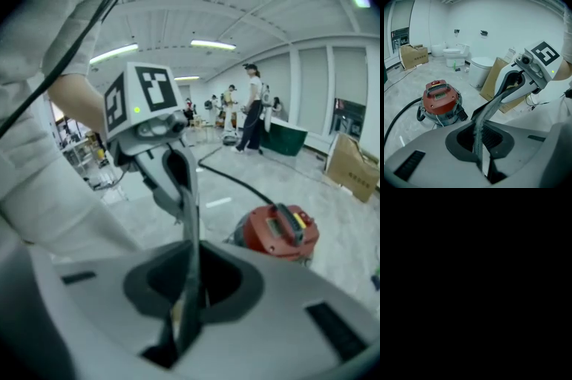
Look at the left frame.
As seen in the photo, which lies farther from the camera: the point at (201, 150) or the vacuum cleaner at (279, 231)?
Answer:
point at (201, 150)
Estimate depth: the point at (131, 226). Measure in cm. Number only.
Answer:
88.9
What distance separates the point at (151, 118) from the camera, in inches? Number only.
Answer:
4.7
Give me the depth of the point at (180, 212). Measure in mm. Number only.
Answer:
156
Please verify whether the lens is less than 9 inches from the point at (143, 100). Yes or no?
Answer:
yes
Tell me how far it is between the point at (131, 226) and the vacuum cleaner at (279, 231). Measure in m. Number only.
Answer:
1.006
